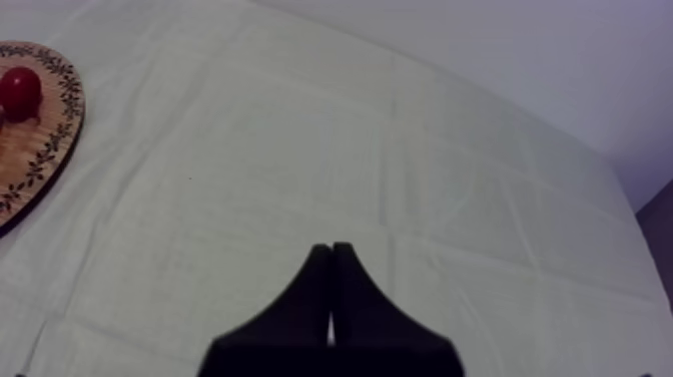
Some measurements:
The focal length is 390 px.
Q1. Need the camera-distance difference: the spot at (216, 52) minus the spot at (409, 281). Roughly is fine.
A1. By about 149 mm.

Q2. How far is the board at (36, 140) from me, looking through this camera? Roughly is fine.
A2. The depth is 307 mm.

Q3. What's the depth to the spot at (158, 167)? Roughly is fine.
A3. Somewhere near 330 mm.

Q4. please estimate depth for the spot at (656, 276)
Roughly is fine.
A4. Around 453 mm.

